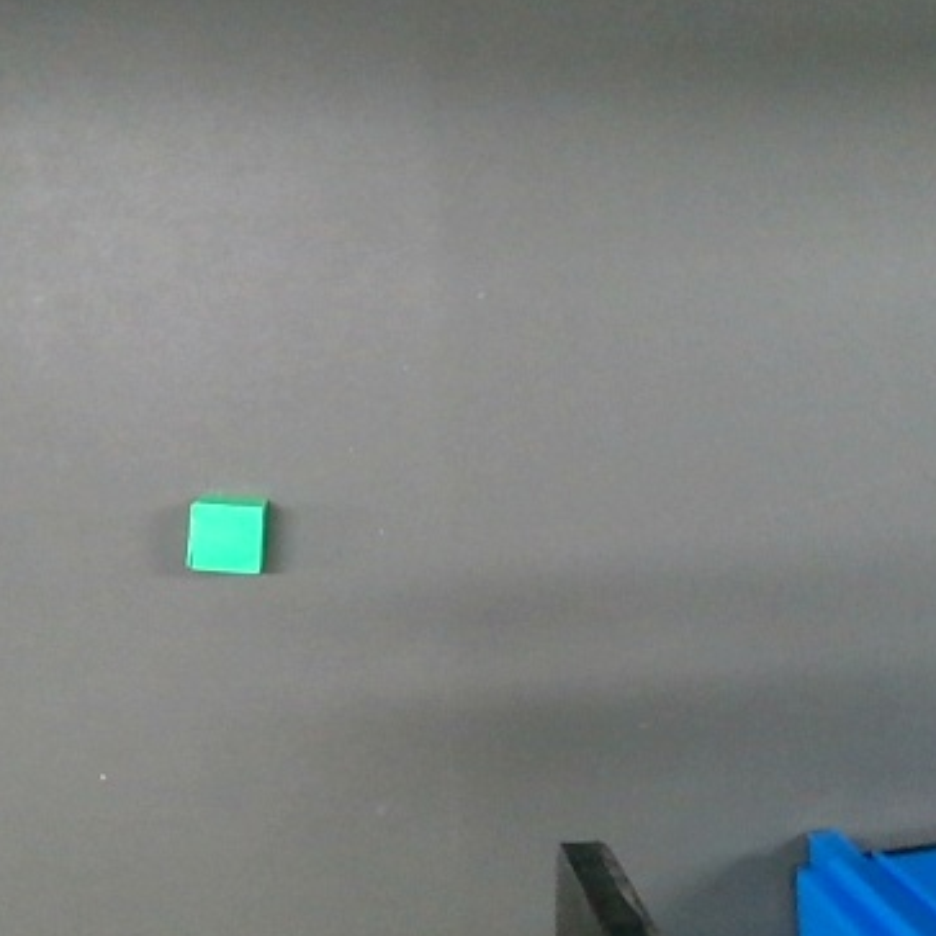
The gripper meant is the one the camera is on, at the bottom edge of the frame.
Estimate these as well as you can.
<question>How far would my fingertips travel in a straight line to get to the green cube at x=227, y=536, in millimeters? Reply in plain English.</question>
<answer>The gap between the jaw tips and the green cube at x=227, y=536 is about 376 mm.</answer>
